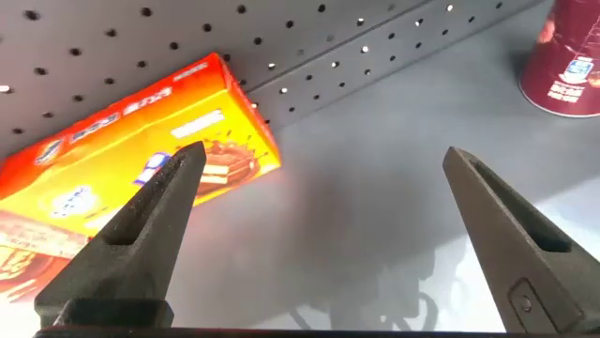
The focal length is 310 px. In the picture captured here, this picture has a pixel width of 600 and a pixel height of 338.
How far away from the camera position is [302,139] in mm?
274

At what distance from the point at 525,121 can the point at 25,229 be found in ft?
1.249

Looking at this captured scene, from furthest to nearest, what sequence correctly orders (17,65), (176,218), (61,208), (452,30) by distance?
1. (452,30)
2. (61,208)
3. (17,65)
4. (176,218)

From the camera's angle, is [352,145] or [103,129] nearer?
[103,129]

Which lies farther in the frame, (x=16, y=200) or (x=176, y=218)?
(x=16, y=200)

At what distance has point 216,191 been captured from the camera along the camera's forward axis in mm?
258

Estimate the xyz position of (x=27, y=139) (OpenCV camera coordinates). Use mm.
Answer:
(-187, -22, 208)

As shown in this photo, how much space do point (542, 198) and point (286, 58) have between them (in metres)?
0.201

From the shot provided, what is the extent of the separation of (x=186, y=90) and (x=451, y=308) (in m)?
0.209

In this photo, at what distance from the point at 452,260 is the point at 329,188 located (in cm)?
10.0

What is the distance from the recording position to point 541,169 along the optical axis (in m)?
0.210

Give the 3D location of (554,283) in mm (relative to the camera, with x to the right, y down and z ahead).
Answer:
(59, 26, 70)

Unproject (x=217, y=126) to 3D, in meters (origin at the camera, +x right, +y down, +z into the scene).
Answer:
(-0.054, -0.030, 0.199)

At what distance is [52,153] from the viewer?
0.195 m

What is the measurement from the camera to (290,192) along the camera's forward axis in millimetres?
254

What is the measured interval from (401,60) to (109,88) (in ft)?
0.750

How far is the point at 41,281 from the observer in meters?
0.258

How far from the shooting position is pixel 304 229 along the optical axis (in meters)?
0.237

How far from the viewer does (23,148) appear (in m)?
0.212

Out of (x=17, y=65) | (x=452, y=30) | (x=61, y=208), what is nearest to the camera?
(x=17, y=65)

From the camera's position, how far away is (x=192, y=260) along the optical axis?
9.88 inches

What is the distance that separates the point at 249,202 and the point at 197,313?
0.306ft

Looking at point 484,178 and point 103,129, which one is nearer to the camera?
point 484,178
